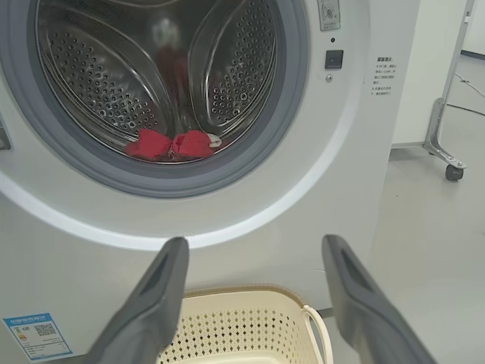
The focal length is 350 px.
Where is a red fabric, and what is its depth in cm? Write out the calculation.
Pixel: (192, 141)
Opposite edges: (172, 143), (210, 143)
Size in pixels = 210 - 172 = 38 px
Actual size: about 5.0 cm
Distance = focal length * actual size / size in pixels = 350 * 5.0 / 38 = 46.1 cm
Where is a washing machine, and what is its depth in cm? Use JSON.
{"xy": [177, 27], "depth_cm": 58.5}
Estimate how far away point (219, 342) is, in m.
0.510
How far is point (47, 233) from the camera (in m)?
0.402
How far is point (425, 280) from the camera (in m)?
0.687
